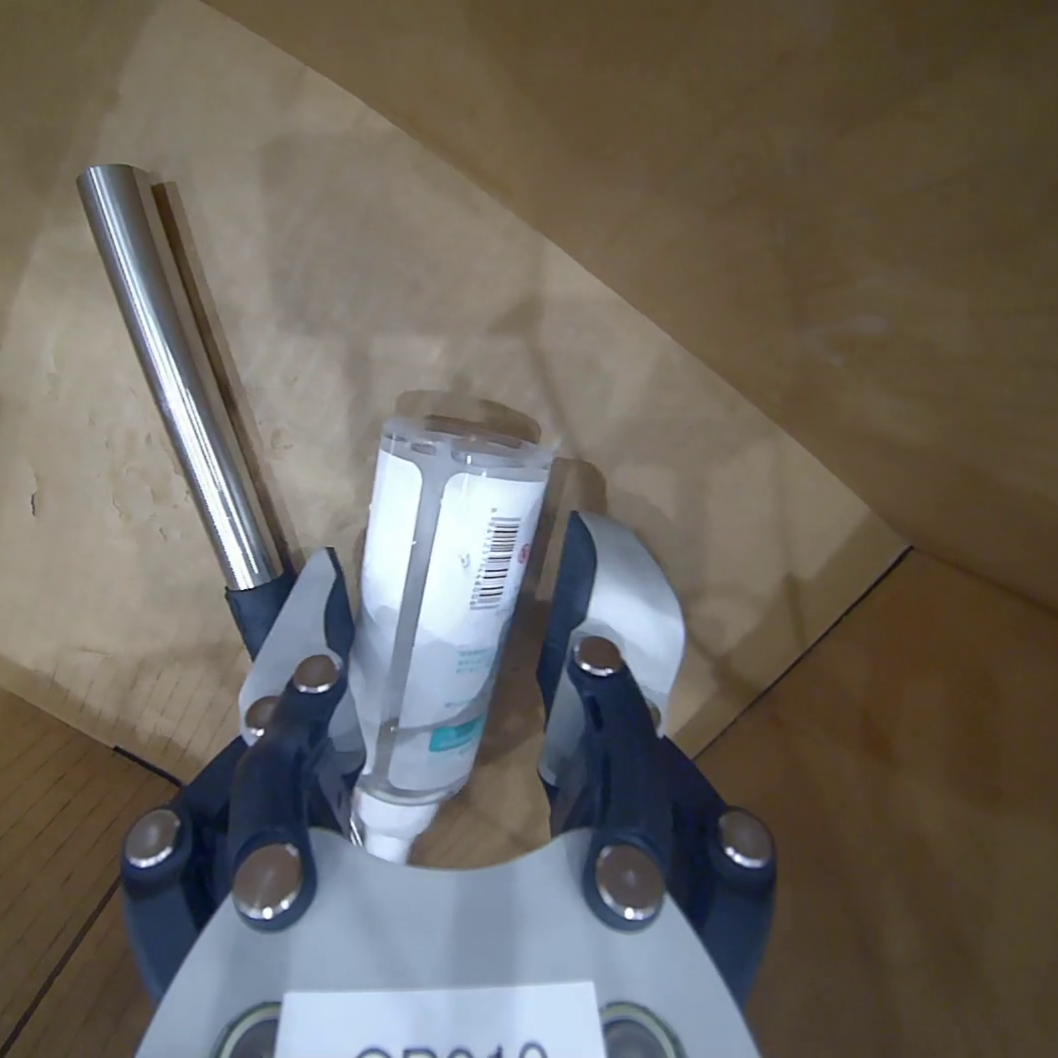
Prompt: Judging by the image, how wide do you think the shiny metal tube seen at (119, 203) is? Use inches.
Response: Approximately 0.6 inches

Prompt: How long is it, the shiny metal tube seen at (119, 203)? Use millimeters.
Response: Approximately 108 millimeters

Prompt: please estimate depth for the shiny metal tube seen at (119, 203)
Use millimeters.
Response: Approximately 105 millimeters

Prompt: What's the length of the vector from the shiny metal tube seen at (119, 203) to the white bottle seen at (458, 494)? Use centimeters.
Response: Approximately 10.4 centimeters

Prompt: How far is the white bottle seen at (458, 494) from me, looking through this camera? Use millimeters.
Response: Approximately 102 millimeters

